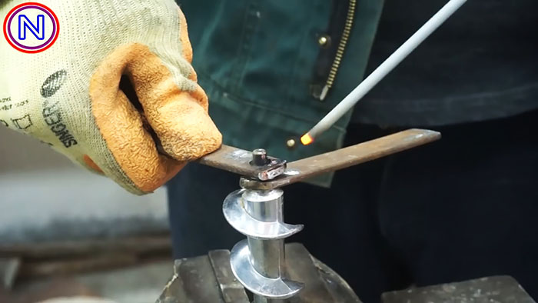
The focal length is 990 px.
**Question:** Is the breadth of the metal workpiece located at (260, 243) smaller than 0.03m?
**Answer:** no

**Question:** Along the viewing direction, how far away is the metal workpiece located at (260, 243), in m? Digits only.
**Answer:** 0.608

